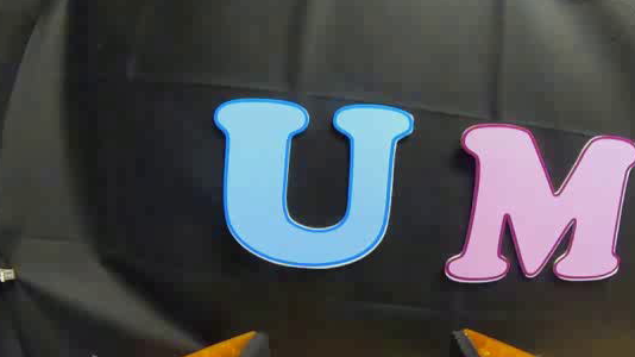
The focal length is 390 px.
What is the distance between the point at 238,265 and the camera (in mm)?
682

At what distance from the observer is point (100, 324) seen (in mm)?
693

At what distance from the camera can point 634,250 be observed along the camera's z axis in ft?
1.76

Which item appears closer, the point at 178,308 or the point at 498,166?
the point at 498,166

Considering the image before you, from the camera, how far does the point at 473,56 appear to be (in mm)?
582

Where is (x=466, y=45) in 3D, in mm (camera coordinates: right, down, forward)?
(253, -260, 583)

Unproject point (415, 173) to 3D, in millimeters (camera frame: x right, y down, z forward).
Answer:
(161, -10, 610)

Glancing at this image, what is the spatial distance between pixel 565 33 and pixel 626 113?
8.26 inches

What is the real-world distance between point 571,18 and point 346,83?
0.47 m

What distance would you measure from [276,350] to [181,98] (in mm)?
608

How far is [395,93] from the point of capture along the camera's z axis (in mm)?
603

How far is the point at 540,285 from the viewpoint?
58.7cm

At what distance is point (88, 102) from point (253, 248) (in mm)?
482

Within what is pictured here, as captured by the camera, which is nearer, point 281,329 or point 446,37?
point 446,37

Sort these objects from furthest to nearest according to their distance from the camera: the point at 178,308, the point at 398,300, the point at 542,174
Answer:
1. the point at 178,308
2. the point at 398,300
3. the point at 542,174

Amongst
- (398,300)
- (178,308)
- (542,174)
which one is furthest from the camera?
(178,308)

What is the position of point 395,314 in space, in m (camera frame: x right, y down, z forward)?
(0.138, 0.288, 0.653)

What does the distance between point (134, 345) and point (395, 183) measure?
27.73 inches

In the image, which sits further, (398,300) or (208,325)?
(208,325)

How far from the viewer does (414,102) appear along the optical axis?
601 millimetres

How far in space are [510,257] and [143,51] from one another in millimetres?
808

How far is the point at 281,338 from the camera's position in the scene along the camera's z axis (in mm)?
727

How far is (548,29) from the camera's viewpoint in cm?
55.7
